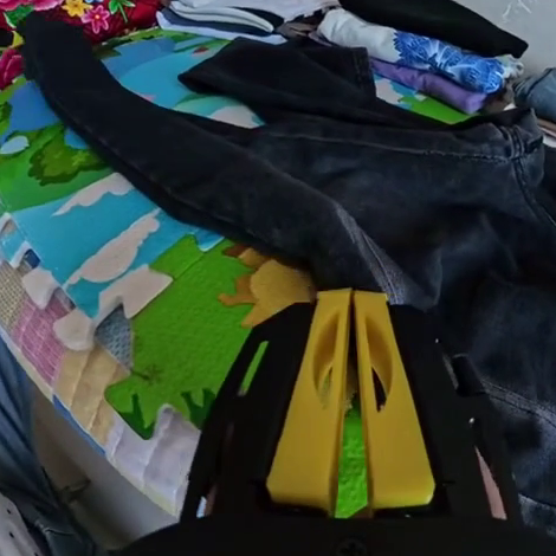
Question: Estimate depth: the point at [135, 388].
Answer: Somewhere near 0.234 m.

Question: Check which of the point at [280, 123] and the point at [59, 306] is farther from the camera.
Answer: Probably the point at [280, 123].

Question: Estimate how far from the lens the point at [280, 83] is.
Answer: The camera is 0.464 m from the point at [280, 83].

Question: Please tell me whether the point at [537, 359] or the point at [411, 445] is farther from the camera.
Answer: The point at [537, 359].

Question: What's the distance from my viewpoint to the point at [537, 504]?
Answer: About 0.162 m.

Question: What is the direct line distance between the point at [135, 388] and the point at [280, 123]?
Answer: The distance is about 0.331 m.

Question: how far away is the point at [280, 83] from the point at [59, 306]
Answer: Best guess: 0.419 m.

